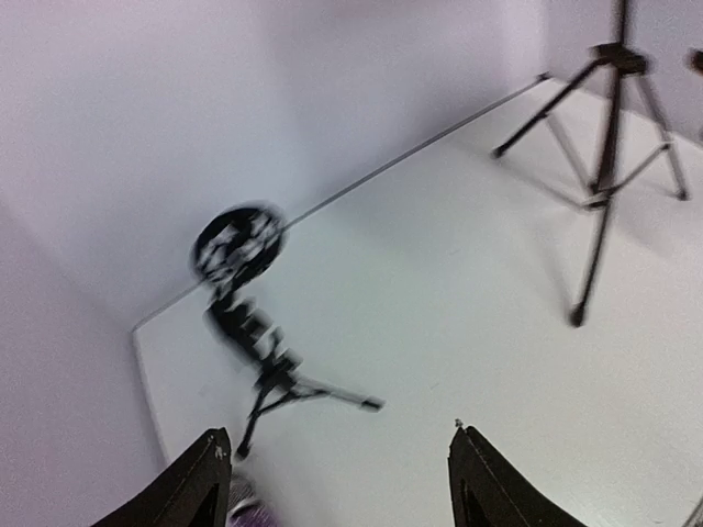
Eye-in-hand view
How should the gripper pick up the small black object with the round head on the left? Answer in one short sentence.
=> Grip it gently by its middle section and lift it slowly so that it doesn't tip over.
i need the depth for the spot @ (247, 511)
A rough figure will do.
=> Depth: 316 millimeters.
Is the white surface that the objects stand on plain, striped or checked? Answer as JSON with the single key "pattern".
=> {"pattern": "plain"}
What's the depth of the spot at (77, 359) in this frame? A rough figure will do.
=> The spot at (77, 359) sits about 342 millimeters away.
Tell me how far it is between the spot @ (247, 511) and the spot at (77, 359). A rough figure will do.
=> Straight line: 251 millimeters.
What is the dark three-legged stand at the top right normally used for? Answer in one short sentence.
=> It is normally used to hold a piece of equipment steady above a surface.
